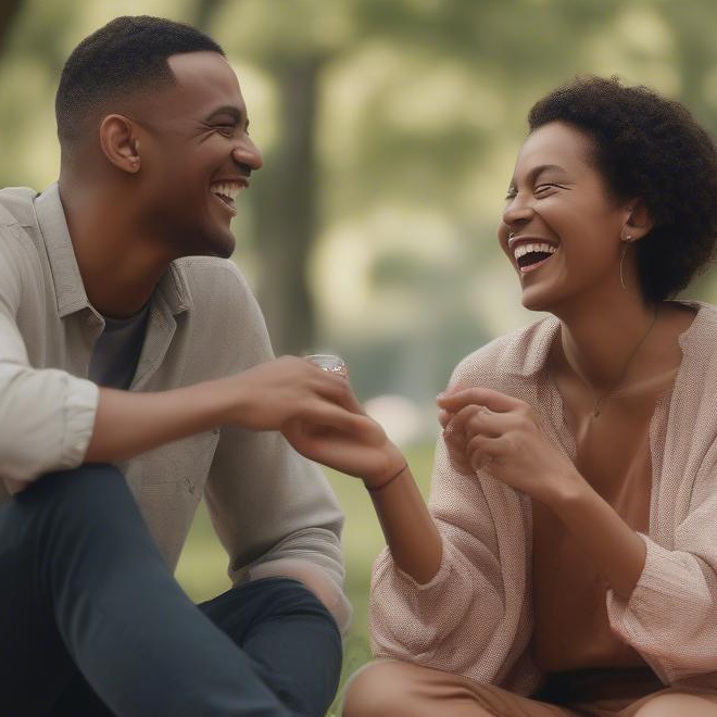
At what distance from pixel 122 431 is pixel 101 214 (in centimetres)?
83

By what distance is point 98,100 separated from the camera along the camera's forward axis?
414 cm

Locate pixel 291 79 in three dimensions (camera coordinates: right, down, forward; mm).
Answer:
(-780, -3242, 21564)

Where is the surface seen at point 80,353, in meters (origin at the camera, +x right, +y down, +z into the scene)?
(-0.61, -0.01, 4.03)

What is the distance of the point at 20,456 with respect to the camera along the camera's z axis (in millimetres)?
3323

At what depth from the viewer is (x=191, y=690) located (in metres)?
3.11

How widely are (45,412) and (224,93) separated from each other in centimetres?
111

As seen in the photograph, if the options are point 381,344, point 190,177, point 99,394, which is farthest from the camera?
point 381,344

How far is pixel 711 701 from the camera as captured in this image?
3.84 m

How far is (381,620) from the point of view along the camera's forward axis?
4.24 m

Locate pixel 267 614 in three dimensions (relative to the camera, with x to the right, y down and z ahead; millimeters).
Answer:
(-194, 548, 3936)

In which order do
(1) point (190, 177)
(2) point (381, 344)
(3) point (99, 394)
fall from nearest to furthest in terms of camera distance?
(3) point (99, 394), (1) point (190, 177), (2) point (381, 344)

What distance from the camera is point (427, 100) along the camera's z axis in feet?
75.7

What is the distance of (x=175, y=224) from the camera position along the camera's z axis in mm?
4078

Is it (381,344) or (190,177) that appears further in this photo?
(381,344)

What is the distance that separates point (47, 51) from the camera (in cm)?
2201

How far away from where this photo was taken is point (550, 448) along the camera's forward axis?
3.90 meters

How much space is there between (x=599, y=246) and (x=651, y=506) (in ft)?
2.02

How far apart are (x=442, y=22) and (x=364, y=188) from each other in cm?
569

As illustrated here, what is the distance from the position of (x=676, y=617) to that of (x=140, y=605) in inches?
47.8

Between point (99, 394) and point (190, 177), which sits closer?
point (99, 394)

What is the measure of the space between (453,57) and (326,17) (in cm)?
157
